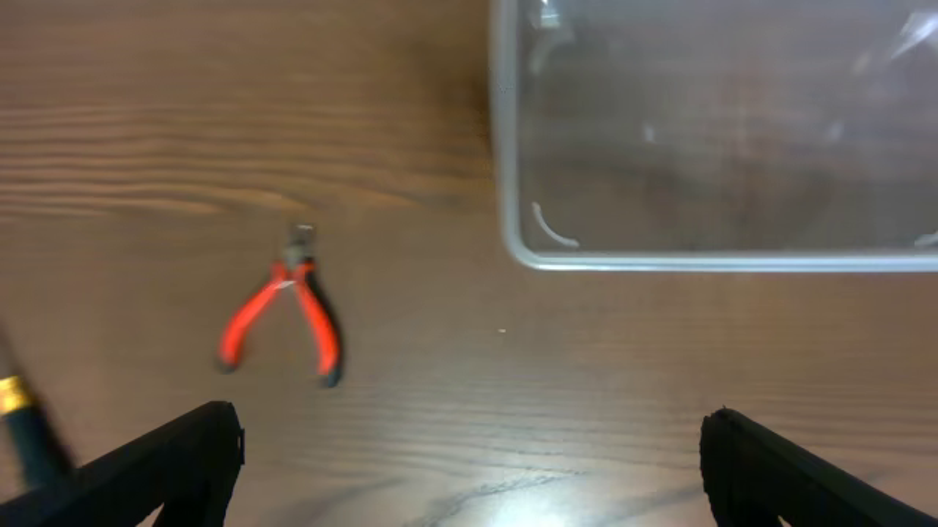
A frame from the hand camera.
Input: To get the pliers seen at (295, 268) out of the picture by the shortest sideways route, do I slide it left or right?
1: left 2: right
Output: 1: left
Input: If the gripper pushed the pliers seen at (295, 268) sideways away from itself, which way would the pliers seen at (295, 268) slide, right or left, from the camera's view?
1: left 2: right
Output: 1: left
